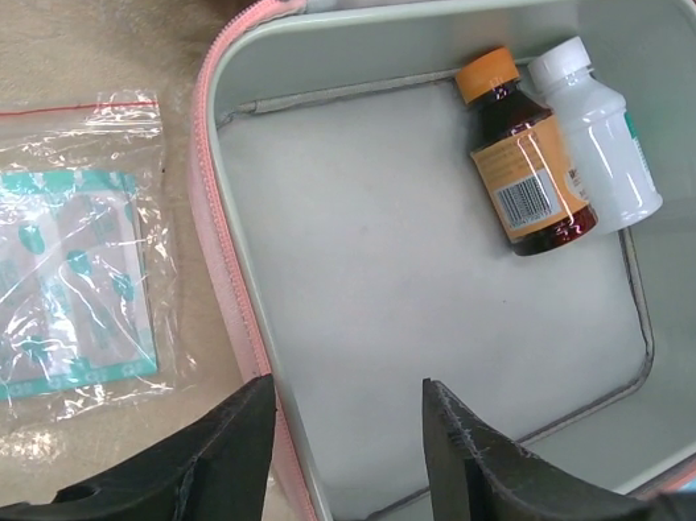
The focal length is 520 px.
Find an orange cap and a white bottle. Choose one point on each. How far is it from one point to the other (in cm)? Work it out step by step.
Orange cap: pixel (491, 69), depth ≈ 24.8 cm
White bottle: pixel (602, 144), depth ≈ 26.3 cm
Difference in the image plane ≈ 6.8 cm
Depth difference = 26.3 − 24.8 = 1.5 cm
Distance = √(difference in the image plane² + depth difference²) = √(6.8² + 1.5²) = 7.0 cm
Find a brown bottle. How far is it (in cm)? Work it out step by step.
Position in the image: (521, 157)
Edges: (479, 58), (560, 244)
Span in the image = √((560 − 479)² + (244 − 58)²) = 203 px
Real span ≈ 9.9 cm
Distance = focal length × real span / span in the image = 520 × 9.9 / 203 = 25.4 cm
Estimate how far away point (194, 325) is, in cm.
23.4
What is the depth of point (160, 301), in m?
0.23
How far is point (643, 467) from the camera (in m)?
0.24
